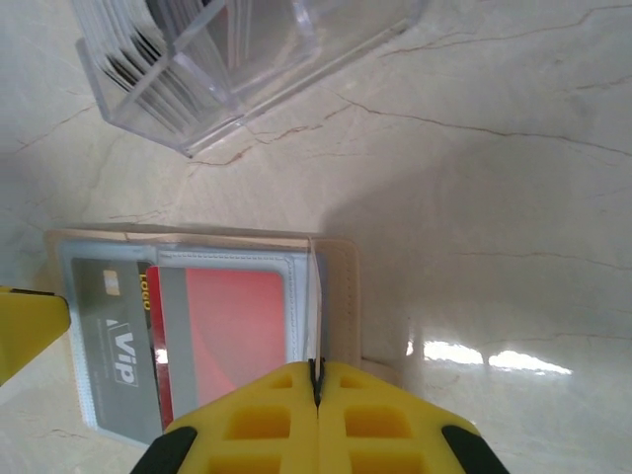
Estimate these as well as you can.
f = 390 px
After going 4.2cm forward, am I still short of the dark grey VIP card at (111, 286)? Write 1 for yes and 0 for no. 1
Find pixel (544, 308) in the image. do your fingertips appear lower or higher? lower
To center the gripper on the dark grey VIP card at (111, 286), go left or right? left
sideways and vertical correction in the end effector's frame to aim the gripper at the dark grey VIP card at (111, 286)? left: 8.9cm and down: 2.1cm
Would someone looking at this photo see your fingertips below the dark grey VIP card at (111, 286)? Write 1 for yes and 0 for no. 1
